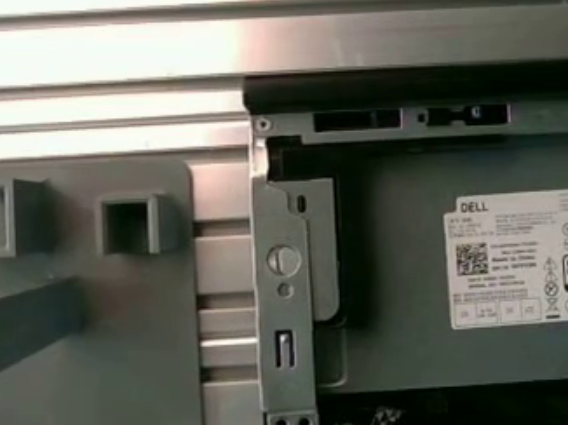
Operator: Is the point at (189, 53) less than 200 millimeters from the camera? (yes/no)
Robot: No
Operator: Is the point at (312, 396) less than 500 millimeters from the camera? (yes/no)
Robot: Yes
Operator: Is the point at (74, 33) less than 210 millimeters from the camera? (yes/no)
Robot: No
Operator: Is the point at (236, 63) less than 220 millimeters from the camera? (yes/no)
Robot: No
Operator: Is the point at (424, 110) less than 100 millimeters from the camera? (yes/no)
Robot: No
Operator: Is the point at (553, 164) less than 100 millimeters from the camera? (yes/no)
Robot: No
